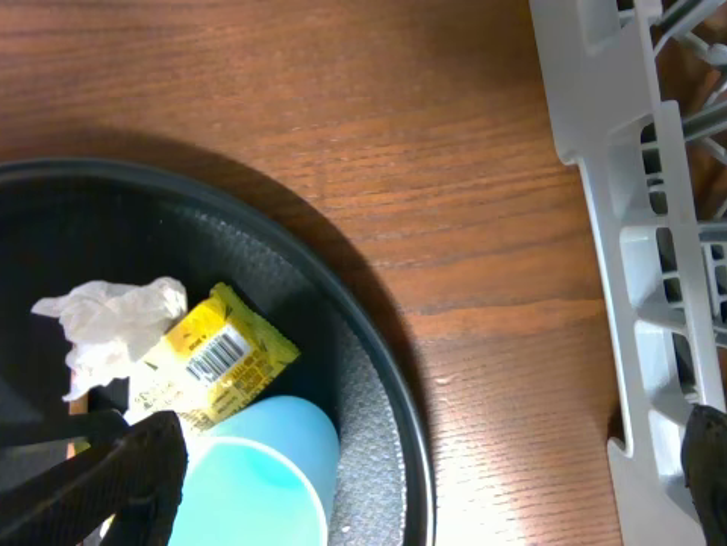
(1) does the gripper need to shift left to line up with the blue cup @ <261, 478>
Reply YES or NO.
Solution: YES
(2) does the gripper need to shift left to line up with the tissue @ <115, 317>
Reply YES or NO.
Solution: YES
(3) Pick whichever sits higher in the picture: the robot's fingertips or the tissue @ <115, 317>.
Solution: In the picture, the tissue @ <115, 317> appears higher than the robot's fingertips.
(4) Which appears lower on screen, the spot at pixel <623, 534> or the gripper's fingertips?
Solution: The spot at pixel <623, 534> is lower in the picture.
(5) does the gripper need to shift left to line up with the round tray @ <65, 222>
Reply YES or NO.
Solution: YES
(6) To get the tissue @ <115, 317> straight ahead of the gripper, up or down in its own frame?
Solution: To aim directly at the tissue @ <115, 317>, the end effector must shift, in its own frame, down.
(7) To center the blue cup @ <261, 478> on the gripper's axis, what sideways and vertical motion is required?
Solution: To line the gripper up with the blue cup @ <261, 478> in its own frame, it should move 9.3cm to the left and 14.0cm down.
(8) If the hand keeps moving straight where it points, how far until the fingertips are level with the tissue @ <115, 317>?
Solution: Counting only the direction the gripper points, the tissue @ <115, 317> is ahead of the jaw tips by 12.4cm.
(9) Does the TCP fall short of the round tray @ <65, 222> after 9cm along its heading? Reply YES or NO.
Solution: YES
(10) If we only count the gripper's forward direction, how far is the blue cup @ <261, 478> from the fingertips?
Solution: The forward offset of the blue cup @ <261, 478> from the gripper's fingertips along the tool axis is 12.0cm.
